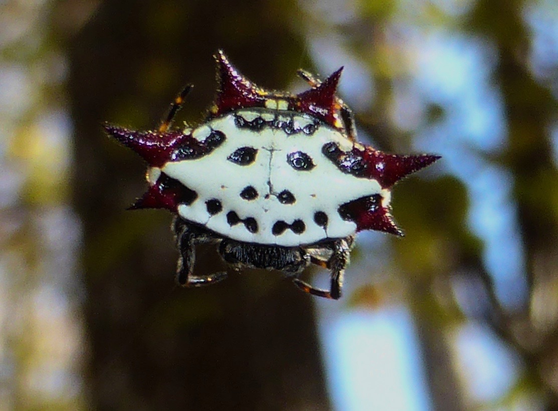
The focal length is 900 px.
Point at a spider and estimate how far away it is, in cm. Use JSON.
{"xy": [270, 180], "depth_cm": 3.2}
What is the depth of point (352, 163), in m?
0.033
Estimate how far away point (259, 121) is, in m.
0.032
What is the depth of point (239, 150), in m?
0.032
